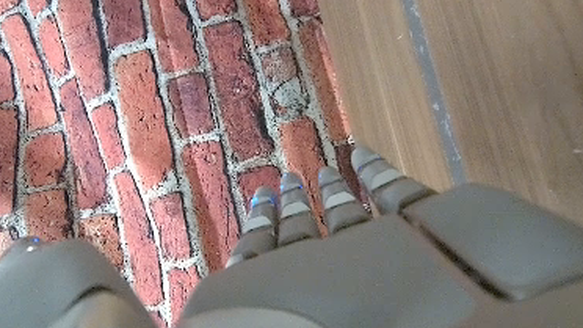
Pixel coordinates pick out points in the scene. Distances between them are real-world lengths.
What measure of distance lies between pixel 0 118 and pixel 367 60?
1.862ft

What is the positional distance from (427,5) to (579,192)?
0.131 meters

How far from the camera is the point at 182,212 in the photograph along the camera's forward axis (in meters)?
0.452

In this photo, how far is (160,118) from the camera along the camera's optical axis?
18.57 inches

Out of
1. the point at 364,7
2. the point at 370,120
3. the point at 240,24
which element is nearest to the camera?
the point at 364,7

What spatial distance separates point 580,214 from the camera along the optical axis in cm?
16.5

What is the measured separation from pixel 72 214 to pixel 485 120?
0.526 m

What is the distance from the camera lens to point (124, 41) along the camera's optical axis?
0.479 metres

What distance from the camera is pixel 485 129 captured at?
8.36 inches

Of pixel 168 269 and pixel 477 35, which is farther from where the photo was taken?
pixel 168 269

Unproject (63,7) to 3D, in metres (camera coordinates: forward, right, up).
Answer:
(0.481, -0.348, 0.220)

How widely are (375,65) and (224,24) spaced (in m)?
0.258

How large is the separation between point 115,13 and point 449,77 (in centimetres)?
46.7

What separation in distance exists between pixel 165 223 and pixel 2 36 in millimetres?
425

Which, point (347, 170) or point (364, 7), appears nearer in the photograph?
point (364, 7)

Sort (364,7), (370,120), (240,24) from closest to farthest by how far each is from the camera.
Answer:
(364,7)
(370,120)
(240,24)

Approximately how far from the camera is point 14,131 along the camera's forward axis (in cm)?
50.4

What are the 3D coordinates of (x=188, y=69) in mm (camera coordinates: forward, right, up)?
(486, -150, 126)

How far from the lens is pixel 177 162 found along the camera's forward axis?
1.537 ft

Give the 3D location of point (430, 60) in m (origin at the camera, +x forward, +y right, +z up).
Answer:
(0.251, 0.091, 0.064)

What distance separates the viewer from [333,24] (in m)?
0.477

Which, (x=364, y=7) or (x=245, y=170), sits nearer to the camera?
(x=364, y=7)

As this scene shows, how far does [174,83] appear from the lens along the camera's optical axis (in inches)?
18.91
